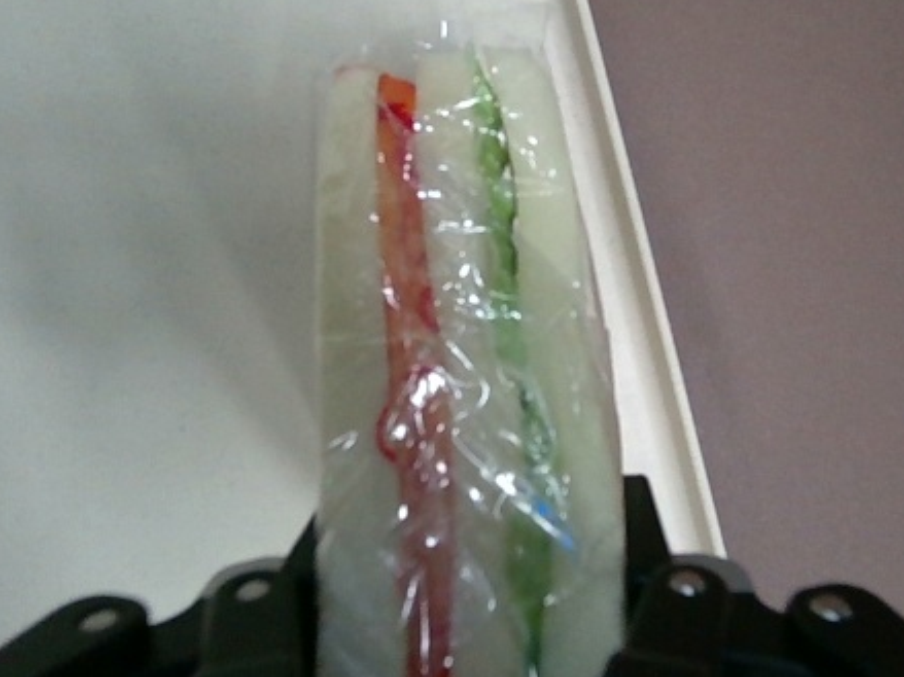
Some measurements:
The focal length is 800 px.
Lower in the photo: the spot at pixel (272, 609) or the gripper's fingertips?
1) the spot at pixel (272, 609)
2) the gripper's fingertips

1

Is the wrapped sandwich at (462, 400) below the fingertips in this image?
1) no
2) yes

1

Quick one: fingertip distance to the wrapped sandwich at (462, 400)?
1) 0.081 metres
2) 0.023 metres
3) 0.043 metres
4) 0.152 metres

3

